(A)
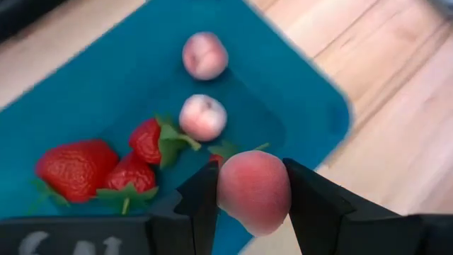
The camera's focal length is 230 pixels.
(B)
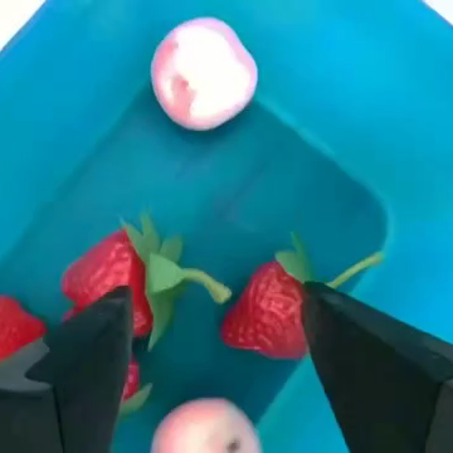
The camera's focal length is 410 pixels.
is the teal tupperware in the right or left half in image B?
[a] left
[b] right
[b] right
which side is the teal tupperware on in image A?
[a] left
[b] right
[a] left
